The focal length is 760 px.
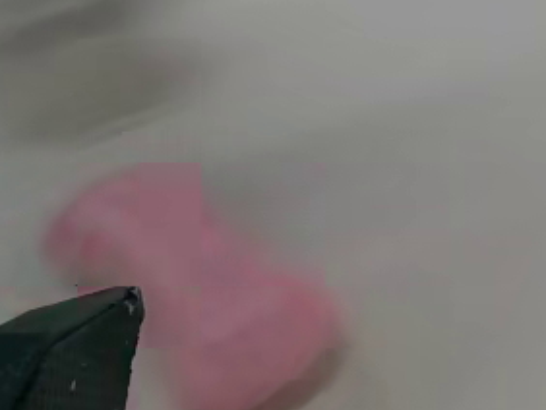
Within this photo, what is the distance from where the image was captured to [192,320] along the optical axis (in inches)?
7.20

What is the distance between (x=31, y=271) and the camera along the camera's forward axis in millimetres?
226

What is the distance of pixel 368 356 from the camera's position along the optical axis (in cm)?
19.4

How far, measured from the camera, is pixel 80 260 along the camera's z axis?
0.688 feet

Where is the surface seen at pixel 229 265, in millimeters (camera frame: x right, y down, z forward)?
(-11, 16, 194)

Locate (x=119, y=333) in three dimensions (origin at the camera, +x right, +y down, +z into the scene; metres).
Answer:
(-0.019, 0.016, 0.095)

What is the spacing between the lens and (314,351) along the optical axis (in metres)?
0.183

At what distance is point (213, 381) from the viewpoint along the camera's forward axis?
175 millimetres

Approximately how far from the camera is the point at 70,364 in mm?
77

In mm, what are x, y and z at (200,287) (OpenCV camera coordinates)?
(-18, 21, 189)

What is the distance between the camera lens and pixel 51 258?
21.9cm

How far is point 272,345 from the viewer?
0.179m
